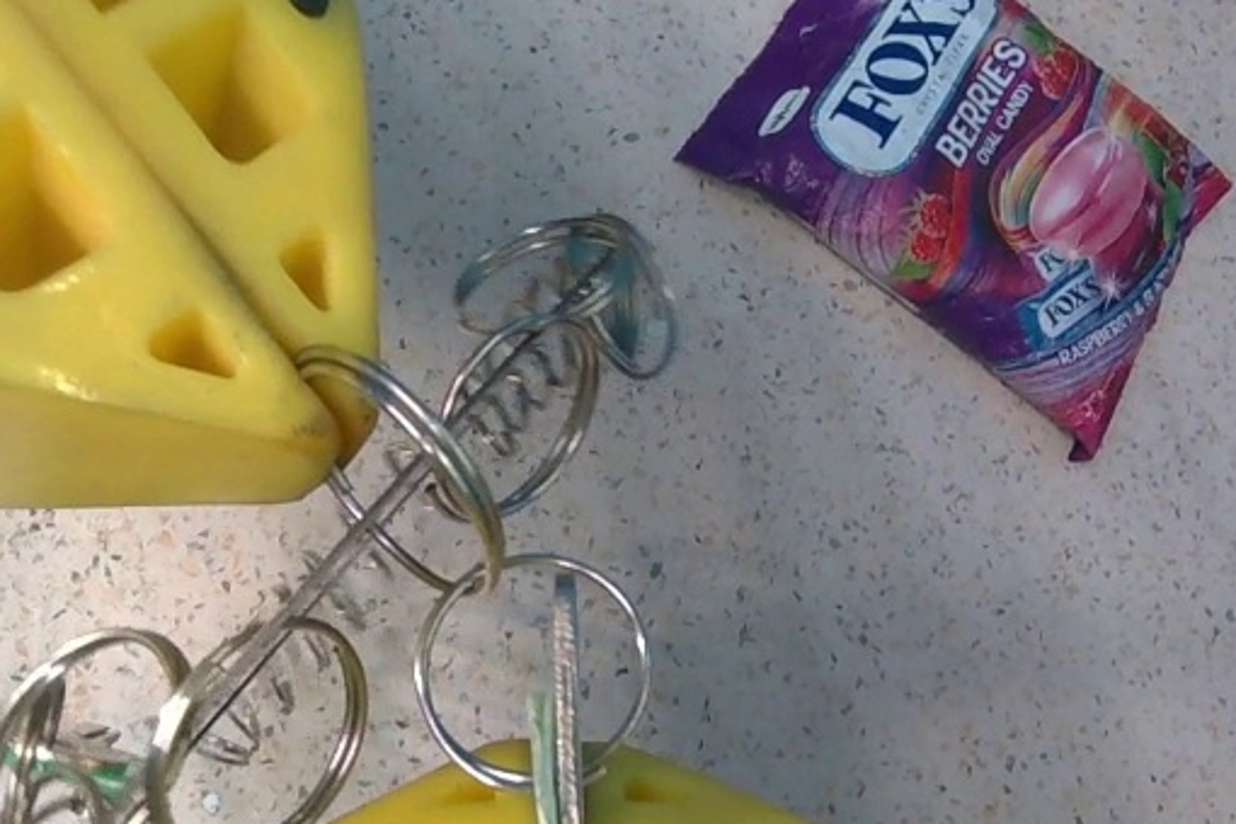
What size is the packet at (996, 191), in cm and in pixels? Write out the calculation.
Physical size ≈ 15.6 cm
Endpoints: (779, 27), (1156, 312)
Size in the image = √((1156 - 779)² + (312 - 27)²) = 473 px
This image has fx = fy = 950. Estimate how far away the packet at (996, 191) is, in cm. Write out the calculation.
Depth = focal length · physical size / size in the image = 950 · 15.6 / 473 = 31.3 cm
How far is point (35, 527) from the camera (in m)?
0.225
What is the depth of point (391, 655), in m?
0.240
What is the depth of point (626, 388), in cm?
27.7
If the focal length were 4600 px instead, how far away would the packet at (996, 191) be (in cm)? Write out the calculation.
Depth = focal length · physical size / size in the image = 4600 · 15.6 / 473 = 151.7 cm
